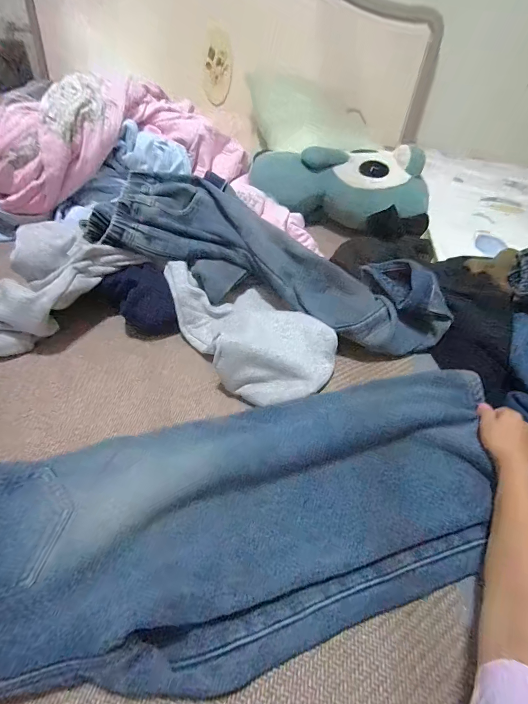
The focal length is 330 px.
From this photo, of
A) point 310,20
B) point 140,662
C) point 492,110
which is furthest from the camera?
point 492,110

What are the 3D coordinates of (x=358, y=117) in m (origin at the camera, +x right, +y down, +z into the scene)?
(0.475, -1.181, 1.661)

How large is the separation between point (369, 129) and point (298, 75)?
17.78 inches

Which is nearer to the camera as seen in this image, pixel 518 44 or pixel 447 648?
pixel 447 648

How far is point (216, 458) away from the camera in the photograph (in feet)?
1.220

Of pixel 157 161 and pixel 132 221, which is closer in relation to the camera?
pixel 132 221

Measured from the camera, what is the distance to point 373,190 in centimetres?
83.6

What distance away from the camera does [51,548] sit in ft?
0.973

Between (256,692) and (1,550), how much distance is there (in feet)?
0.812

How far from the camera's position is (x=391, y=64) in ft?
4.992

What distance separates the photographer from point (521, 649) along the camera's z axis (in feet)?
0.766

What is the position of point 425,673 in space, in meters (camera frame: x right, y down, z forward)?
(0.133, 0.266, 0.273)

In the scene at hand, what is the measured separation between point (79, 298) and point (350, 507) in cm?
50.2

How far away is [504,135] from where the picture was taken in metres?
1.835

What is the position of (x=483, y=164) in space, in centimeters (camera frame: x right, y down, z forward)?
(104.0, -89.0, 156.6)

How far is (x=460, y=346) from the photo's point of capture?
545 mm

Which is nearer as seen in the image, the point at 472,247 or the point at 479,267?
the point at 479,267

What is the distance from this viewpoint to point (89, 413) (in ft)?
1.447

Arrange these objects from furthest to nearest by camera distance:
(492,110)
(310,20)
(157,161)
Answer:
(492,110), (310,20), (157,161)

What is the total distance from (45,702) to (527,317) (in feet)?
2.399

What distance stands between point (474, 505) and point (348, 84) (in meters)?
1.973

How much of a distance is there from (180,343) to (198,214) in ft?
0.770

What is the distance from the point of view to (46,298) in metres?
0.467
